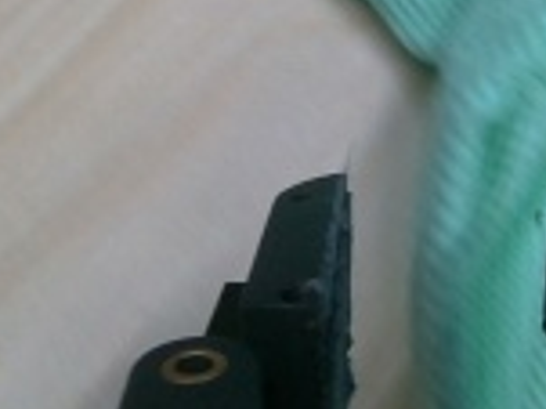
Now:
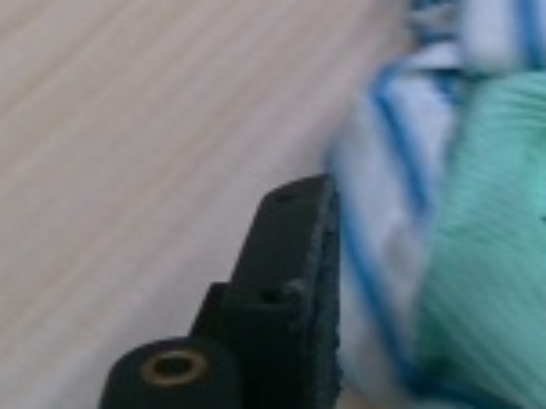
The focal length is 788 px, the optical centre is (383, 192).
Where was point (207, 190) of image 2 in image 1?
[12, 11]
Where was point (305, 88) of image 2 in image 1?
out of view
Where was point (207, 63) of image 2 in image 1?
out of view
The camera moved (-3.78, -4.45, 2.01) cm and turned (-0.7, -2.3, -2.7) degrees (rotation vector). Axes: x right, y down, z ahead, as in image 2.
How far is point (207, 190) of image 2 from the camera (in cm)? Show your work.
Match in image 1: (12, 11)
Lens distortion: small
Without the rotation = (12, 11) rotated by (0.7, 2.3, 2.7) degrees = (58, -12)
Parallax in y = -12 - 190 = -202 px
Pixels from centre = -12 - 192 = -204 px
Depth = (focal length * move down - pixels from centre * move ahead) / parallax = (788 * (-4.45) - (-204) * 2.01) / (-202) = (-3506.6 - (-410.04)) / (-202) = -3096.56 / (-202) = 15.3 cm
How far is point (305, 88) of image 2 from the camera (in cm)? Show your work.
Match in image 1: out of view, so can't triangulate
Depth by eye ~ 16.2 cm
